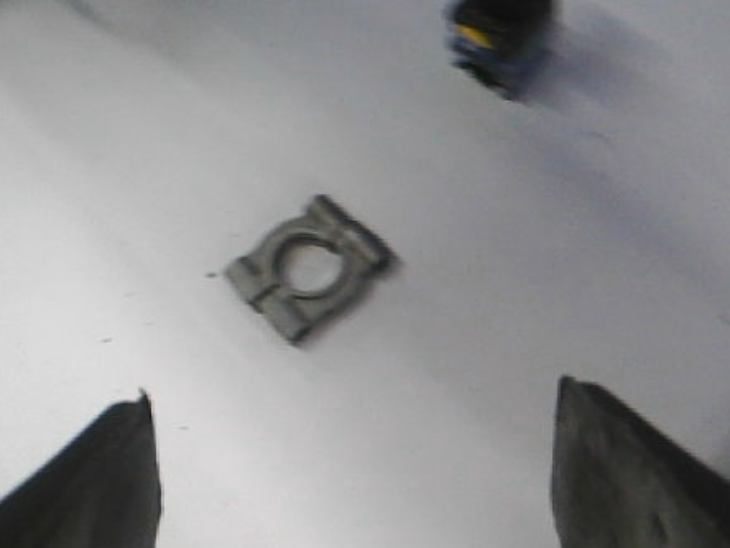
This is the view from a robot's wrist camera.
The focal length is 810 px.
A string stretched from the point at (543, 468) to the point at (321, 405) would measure 80 mm.
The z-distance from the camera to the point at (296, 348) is 308 mm.
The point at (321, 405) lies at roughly 299 mm from the camera.
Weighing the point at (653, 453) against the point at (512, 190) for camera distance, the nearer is the point at (653, 453).
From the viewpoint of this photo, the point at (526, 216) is 319 mm away.
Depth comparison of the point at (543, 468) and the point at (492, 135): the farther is the point at (492, 135).
